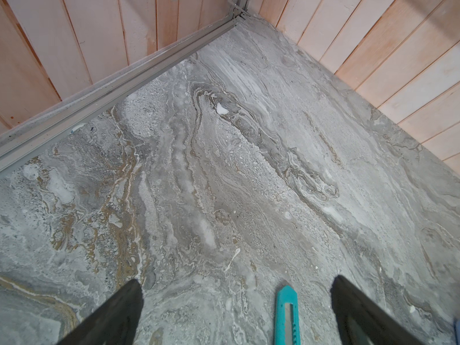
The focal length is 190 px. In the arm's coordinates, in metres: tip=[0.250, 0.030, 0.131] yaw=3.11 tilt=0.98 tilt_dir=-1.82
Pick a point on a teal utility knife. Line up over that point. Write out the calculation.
Teal utility knife: at (286, 310)
Spot straight below the gripper: (196, 287)
Gap right in the picture ≈ 0.101 m
Gap up in the picture ≈ -0.022 m
Picture right, in the arm's axes = (cos(yaw), sin(yaw)) = (cos(3.11), sin(3.11)) = (-1.000, 0.032)
Picture up, in the arm's axes = (-sin(yaw), cos(yaw)) = (-0.032, -1.000)
Move = gap right × picture right + gap up × picture up = 0.101 × (-1.000, 0.032) + (-0.022) × (-0.032, -1.000) = (-0.100, 0.025) m
New position = tip + move = (0.250, 0.030) + (-0.100, 0.025) = (0.150, 0.055) m
Length of the move = √((-0.100)² + 0.025²) = 0.103 m
Lined up already (within 0.02 m)? 0.103 ≥ 0.02, so no
